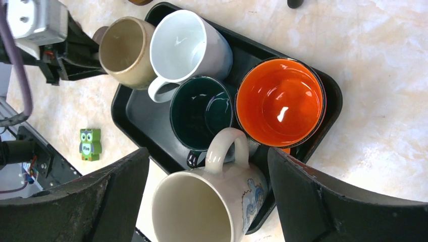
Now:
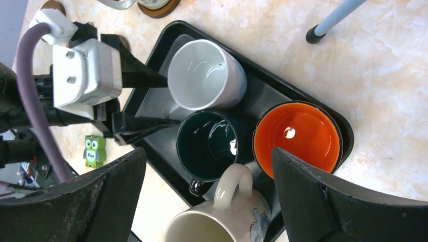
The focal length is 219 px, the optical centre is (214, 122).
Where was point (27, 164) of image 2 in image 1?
[28, 165]
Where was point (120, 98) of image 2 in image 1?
[112, 88]
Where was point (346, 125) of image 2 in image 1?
[334, 84]
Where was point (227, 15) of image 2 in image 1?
out of view
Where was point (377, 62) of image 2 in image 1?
[362, 18]
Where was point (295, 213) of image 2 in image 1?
on the gripper
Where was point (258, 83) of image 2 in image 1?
[244, 56]
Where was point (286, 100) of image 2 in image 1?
hidden
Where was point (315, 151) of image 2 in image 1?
[305, 117]
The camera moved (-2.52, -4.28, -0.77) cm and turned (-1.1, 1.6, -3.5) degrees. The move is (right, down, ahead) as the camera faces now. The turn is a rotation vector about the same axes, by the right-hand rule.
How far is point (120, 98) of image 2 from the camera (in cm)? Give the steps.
Same point in image 1: (112, 88)
Lens distortion: small
Corrected for the turn = (112, 88) rotated by (1.1, -1.6, 3.5) degrees = (107, 77)
Shift in y = 77 − 98 = -21 px
Pixels from centre = 77 − 122 = -45 px
Depth = (focal length × move down − pixels from centre × move ahead) ÷ shift = (219 × (-4.28) − (-45) × (-0.77)) ÷ (-21) = (-937.32 − 34.65) ÷ (-21) = -971.97 ÷ (-21) = 46.3 cm
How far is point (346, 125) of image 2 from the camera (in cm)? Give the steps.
Same point in image 1: (334, 84)
Lens distortion: small
Corrected for the turn = (334, 84) rotated by (1.1, -1.6, 3.5) degrees = (329, 87)
Shift in y = 87 − 125 = -38 px
Pixels from centre = 87 − 122 = -35 px
Depth = (focal length × move down − pixels from centre × move ahead) ÷ shift = (219 × (-4.28) − (-35) × (-0.77)) ÷ (-38) = (-937.32 − 26.95) ÷ (-38) = -964.27 ÷ (-38) = 25.4 cm
